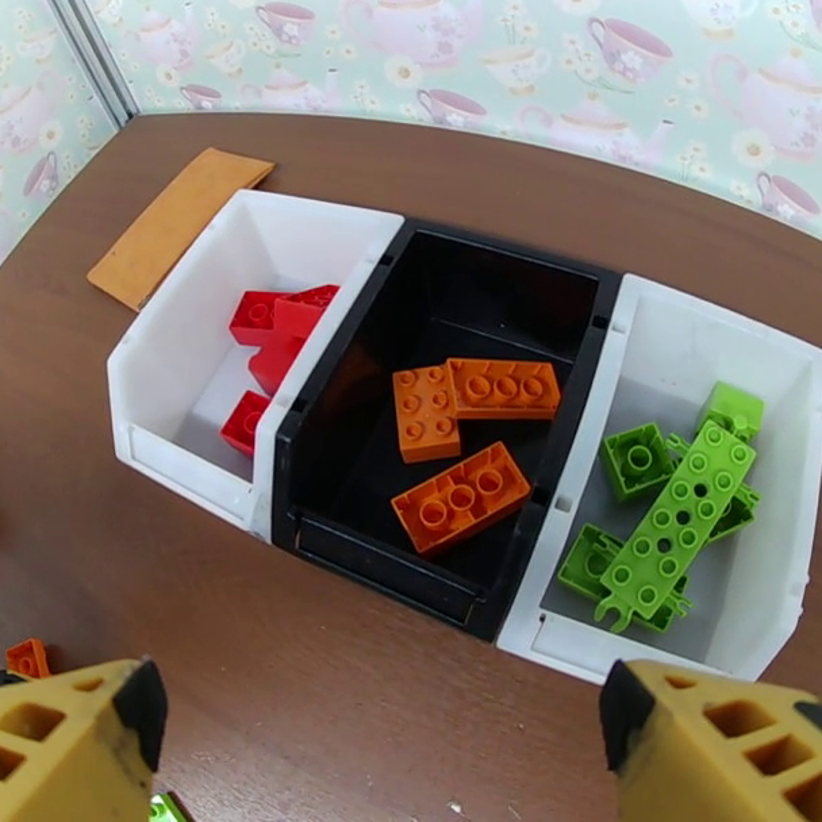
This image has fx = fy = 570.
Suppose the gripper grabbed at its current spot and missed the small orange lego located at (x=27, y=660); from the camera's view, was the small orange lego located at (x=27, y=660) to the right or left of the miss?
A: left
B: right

A: left

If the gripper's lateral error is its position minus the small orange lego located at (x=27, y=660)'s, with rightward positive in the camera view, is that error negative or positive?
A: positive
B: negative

A: positive

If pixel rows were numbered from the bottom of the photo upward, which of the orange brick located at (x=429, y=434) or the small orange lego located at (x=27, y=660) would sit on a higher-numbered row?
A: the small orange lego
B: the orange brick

B: the orange brick

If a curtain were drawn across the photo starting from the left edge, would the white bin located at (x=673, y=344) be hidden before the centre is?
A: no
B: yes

A: no

